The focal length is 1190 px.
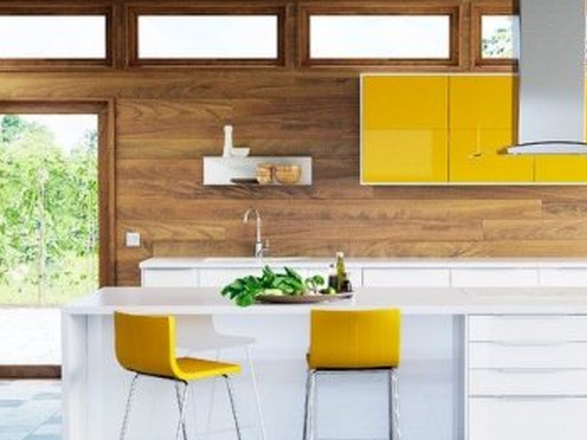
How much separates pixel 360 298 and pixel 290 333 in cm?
37

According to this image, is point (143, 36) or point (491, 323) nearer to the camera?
point (491, 323)

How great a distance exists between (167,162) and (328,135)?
3.76 feet

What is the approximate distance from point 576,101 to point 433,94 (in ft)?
7.82

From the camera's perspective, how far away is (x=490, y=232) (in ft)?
27.1

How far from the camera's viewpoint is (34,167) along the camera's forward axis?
8535 millimetres

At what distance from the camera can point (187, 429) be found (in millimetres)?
5495

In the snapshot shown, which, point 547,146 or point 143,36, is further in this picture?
point 143,36

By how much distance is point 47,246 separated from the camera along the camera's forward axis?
850cm

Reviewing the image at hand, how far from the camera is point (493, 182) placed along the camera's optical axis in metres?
7.99

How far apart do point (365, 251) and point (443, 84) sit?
129 centimetres

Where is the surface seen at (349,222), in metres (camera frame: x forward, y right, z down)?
(8.32, 0.39, 0.02)

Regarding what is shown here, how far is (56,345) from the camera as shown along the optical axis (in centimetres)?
854

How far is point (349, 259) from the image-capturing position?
8.19 metres

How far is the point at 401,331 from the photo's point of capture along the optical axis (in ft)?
17.7

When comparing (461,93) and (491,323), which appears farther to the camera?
(461,93)

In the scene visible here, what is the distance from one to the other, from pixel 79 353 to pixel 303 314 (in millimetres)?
1025

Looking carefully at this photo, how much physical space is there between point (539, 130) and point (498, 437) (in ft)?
4.94

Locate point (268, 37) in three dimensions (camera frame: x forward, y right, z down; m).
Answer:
(8.38, -0.18, -1.28)

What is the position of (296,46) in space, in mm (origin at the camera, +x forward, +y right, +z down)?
(8323, 25, -1216)

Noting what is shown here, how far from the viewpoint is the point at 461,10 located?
8272 mm
